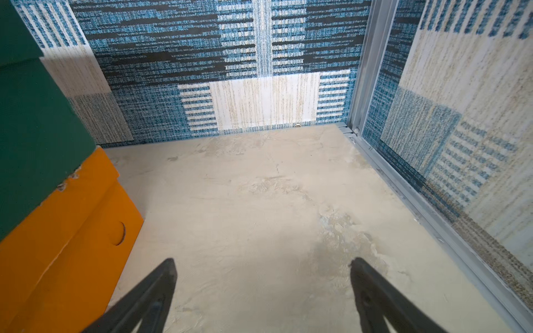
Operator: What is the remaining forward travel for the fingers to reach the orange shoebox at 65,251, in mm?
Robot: approximately 46 millimeters
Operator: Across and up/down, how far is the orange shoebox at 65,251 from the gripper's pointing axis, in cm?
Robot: left 16.7 centimeters / down 4.3 centimeters
